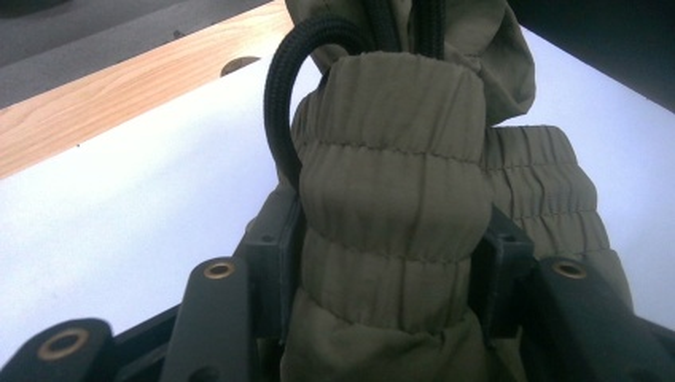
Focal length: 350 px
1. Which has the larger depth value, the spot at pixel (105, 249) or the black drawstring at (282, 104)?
The spot at pixel (105, 249)
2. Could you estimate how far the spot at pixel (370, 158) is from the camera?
0.069m
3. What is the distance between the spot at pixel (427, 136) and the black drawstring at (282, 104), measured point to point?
0.037m
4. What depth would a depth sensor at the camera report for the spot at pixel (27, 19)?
1.241m
